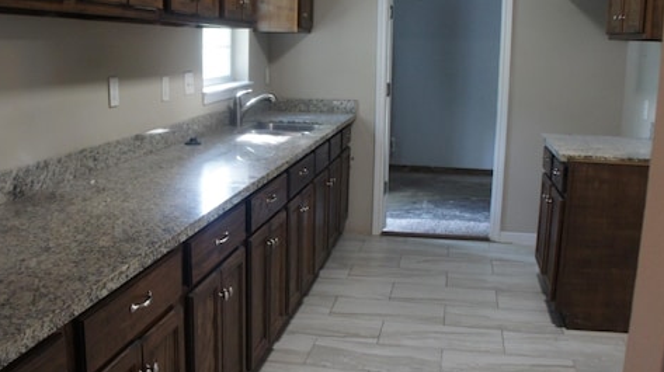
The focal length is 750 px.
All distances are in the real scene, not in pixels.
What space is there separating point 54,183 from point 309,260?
68.9 inches

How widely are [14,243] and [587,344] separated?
107 inches

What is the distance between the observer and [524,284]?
174 inches

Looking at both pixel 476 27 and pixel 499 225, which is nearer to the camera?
pixel 499 225

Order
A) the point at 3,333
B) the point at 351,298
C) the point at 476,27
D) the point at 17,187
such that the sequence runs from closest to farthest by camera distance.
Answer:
the point at 3,333 < the point at 17,187 < the point at 351,298 < the point at 476,27

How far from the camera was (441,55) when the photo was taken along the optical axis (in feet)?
25.5

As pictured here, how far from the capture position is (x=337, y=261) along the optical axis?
477cm

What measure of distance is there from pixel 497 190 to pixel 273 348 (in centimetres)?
248

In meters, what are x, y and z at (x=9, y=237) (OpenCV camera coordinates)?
(-0.81, 0.13, 1.85)

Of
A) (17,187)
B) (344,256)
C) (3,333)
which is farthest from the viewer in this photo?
(344,256)

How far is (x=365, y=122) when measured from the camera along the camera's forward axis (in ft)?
17.6

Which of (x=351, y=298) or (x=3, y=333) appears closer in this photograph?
(x=3, y=333)

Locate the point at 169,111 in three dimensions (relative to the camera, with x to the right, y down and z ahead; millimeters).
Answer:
(-769, -351, 3513)

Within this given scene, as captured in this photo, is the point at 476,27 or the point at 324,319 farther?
the point at 476,27

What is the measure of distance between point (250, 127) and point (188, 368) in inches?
98.7

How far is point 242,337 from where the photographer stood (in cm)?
276

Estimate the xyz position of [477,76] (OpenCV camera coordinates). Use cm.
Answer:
(150, -113, 775)

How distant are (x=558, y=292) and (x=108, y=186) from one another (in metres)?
2.30

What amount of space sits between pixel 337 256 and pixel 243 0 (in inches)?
76.6

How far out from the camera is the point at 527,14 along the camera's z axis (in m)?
5.02

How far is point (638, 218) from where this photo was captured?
3.56 m

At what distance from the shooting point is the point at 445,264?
4.78 meters

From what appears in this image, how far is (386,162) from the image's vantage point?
216 inches
